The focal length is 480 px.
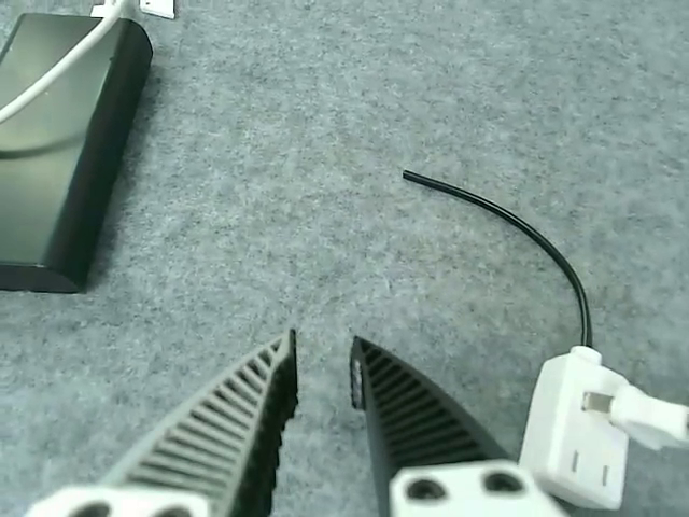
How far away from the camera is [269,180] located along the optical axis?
0.774ft

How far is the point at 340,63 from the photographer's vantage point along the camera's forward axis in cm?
27.2

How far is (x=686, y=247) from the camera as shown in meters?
0.232

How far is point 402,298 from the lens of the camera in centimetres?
21.2

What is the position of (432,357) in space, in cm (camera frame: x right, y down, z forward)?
(3.7, 4.1, 20.2)

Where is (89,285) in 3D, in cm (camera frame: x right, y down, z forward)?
(-10.7, 1.1, 20.7)

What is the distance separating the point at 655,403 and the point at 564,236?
9.3 cm

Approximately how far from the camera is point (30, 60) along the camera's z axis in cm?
22.9

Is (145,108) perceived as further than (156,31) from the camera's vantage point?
No

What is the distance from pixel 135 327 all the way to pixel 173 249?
0.123ft

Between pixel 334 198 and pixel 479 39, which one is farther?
pixel 479 39

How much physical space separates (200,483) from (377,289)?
0.466 feet

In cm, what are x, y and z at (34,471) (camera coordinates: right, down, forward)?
(-11.1, 7.6, 17.5)

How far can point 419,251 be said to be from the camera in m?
0.223

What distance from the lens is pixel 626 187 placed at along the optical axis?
0.803 feet

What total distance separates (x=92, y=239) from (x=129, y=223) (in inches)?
0.69

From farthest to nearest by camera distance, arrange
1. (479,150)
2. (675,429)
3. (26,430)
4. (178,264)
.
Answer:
(479,150) → (178,264) → (26,430) → (675,429)

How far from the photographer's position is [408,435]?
0.091 meters

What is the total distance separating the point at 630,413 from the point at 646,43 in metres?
0.239

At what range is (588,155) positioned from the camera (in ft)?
0.828

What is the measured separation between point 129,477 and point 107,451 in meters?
0.119

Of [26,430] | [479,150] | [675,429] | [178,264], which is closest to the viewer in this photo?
[675,429]
